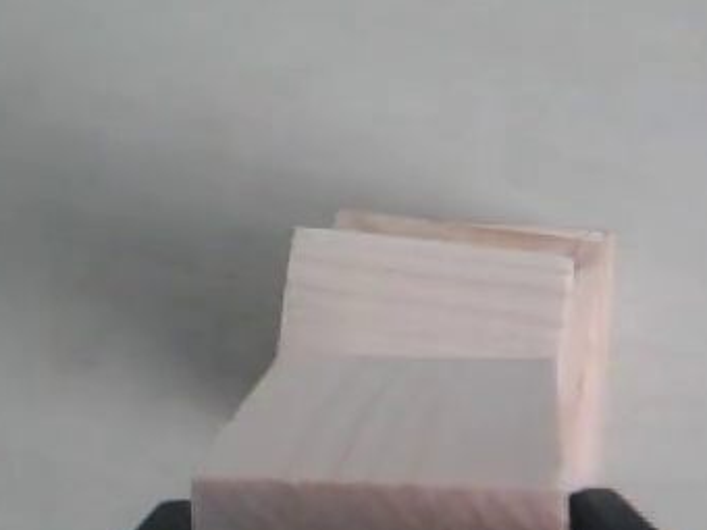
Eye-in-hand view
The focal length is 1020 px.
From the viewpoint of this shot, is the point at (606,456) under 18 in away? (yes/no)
yes
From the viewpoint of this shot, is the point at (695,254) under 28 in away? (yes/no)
yes
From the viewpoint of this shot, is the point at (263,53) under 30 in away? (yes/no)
yes
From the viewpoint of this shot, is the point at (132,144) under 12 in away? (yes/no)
no
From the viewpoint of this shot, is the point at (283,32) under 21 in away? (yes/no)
yes
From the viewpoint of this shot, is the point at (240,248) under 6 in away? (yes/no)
no
